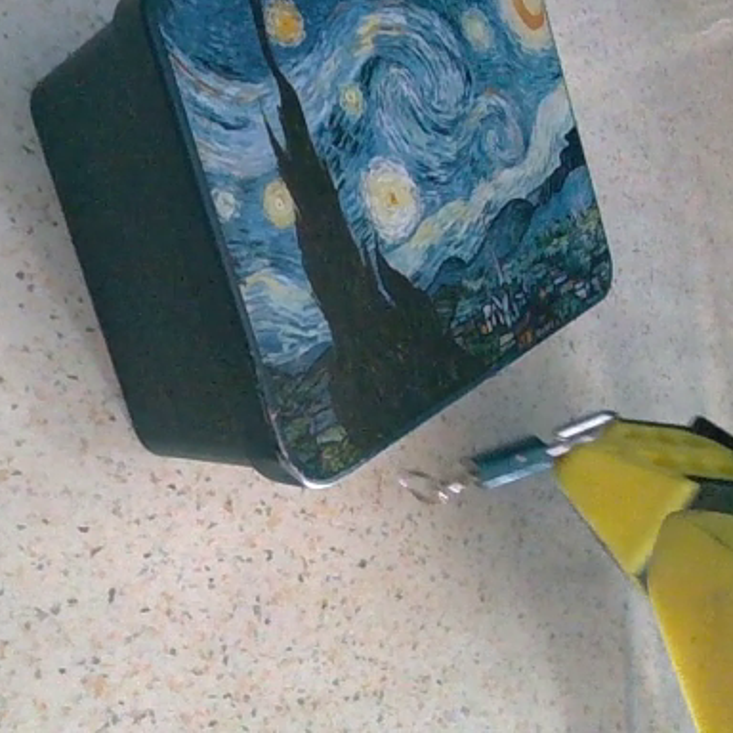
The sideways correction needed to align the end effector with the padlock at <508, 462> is 10.2 centimeters right.
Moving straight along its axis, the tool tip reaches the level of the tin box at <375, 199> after 12.1 centimeters.
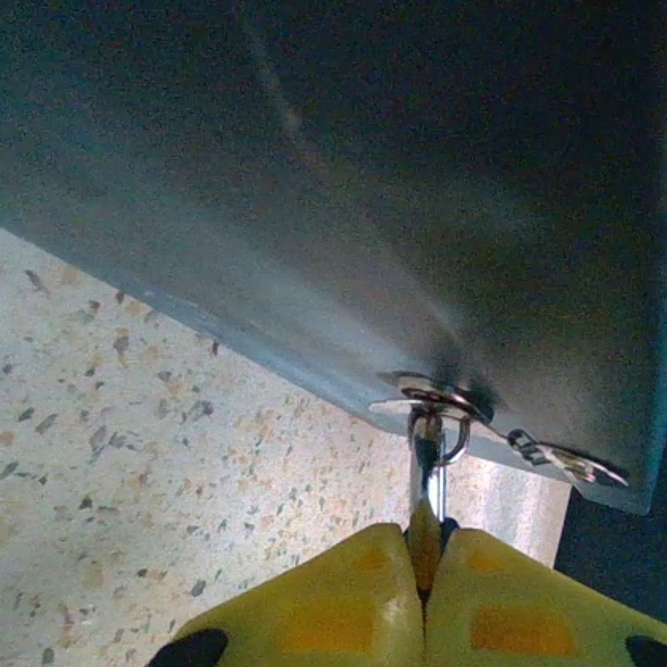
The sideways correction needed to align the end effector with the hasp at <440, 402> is 0.2 centimeters right.
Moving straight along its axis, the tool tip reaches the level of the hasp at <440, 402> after 1.2 centimeters.
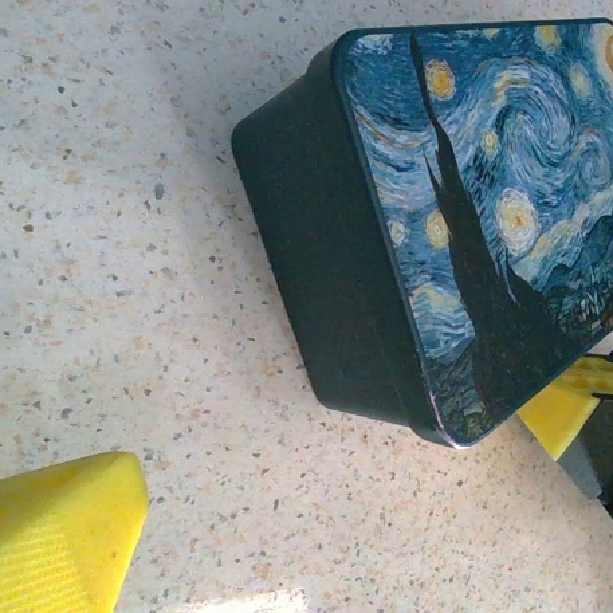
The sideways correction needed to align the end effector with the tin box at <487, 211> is 3.3 centimeters right.
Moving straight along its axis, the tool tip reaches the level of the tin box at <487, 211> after 9.9 centimeters.
